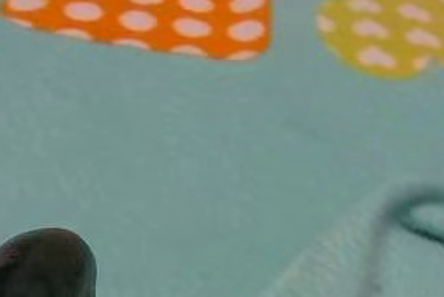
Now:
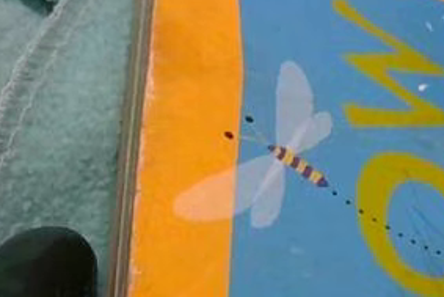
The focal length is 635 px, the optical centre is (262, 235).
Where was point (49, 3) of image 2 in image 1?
out of view
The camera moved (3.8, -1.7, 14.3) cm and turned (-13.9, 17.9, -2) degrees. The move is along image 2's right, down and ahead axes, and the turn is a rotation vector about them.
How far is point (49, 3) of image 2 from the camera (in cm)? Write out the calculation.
Same point in image 1: out of view, so can't triangulate
Depth ≈ 10.8 cm
